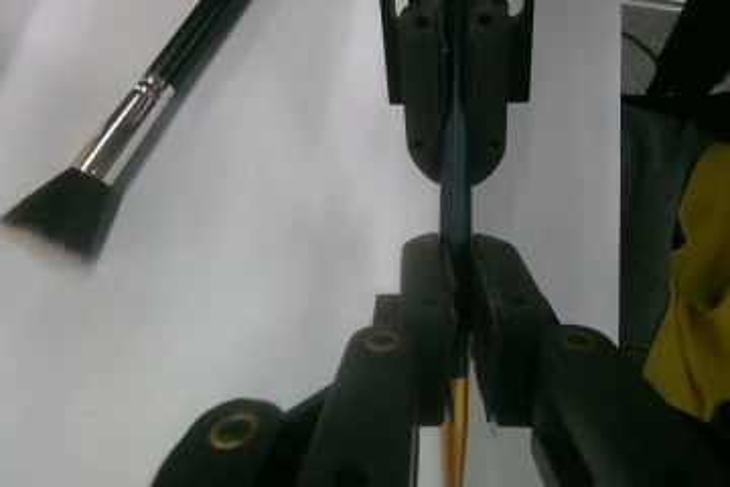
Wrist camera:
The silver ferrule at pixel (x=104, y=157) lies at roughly 16 cm from the camera.
